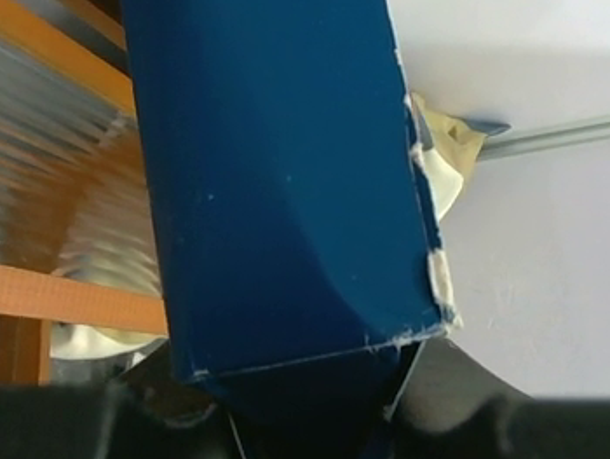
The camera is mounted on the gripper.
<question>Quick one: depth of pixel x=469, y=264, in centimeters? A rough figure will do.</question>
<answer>Approximately 106 centimeters.</answer>
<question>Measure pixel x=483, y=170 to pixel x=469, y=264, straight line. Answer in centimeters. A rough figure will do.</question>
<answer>Straight line: 15 centimeters.</answer>
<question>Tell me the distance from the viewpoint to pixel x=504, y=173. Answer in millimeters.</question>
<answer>Approximately 1056 millimeters.</answer>
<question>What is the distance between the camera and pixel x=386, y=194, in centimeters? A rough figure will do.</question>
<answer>About 8 centimeters from the camera.</answer>
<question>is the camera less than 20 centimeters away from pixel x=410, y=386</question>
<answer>Yes.</answer>
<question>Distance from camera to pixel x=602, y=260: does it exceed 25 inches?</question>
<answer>Yes.</answer>
